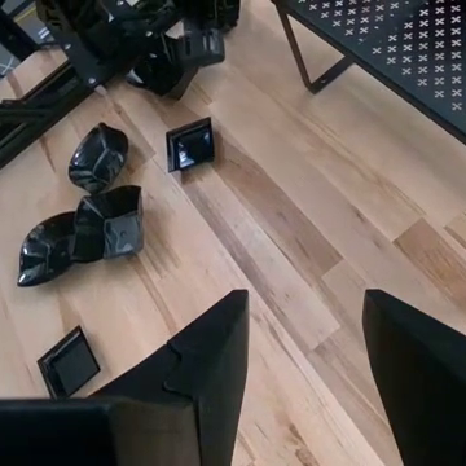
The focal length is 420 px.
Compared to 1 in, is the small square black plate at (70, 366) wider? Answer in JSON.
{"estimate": true}
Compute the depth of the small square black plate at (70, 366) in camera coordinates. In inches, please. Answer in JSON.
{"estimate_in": 17.8}
